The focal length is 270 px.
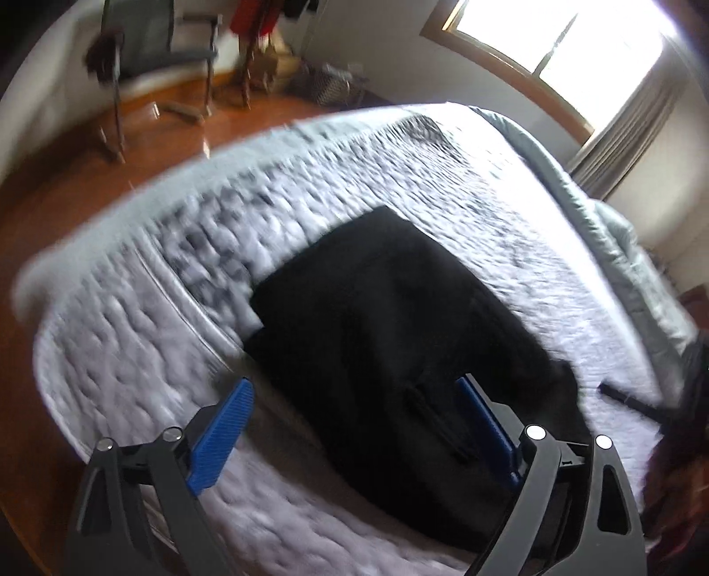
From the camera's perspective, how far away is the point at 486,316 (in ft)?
0.613

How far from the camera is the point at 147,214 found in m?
0.185

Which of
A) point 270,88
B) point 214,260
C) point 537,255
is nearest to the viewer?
point 214,260

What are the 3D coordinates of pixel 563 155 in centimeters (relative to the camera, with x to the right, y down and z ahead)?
(142.2, -99.5, 123.5)

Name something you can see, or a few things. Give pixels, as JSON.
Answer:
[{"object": "bright window", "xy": [576, 44]}, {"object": "wooden floor", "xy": [67, 177]}]

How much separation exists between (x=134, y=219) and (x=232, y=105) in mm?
1624

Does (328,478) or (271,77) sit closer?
(328,478)

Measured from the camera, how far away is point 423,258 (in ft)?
0.621

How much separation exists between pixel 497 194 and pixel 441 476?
0.615m

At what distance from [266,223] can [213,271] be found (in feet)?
0.211

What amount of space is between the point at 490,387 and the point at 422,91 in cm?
206.2

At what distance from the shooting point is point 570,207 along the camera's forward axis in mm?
815

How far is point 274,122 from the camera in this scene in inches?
48.98

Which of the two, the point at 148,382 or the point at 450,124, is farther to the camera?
the point at 450,124

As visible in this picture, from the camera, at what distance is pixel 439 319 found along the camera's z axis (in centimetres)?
17.6

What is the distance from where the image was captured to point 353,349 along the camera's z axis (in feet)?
0.484

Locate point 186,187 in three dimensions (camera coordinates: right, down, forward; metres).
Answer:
(-0.165, -0.113, 0.215)

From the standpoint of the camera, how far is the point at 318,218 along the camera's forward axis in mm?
248
